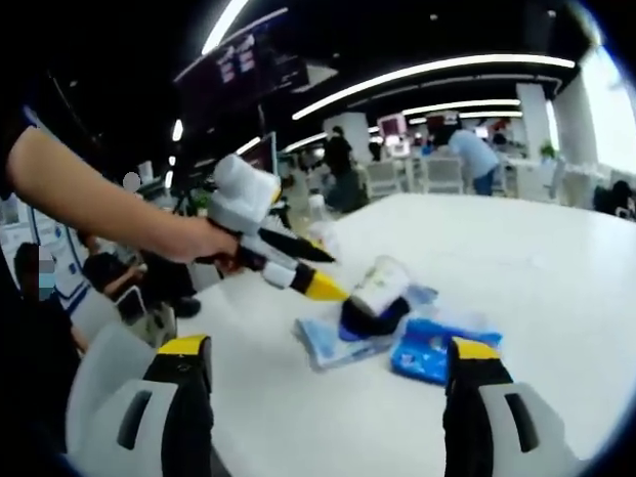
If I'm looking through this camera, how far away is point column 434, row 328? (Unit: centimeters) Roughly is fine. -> 22 centimeters.
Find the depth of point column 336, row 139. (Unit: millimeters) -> Roughly 3515 millimeters from the viewpoint.
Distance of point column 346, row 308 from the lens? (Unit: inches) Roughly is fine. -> The camera is 13 inches from point column 346, row 308.
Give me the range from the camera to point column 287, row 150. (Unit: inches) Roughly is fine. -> 194 inches.
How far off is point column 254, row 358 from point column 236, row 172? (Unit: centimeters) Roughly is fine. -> About 27 centimeters apart.
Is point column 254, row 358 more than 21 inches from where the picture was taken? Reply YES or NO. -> NO
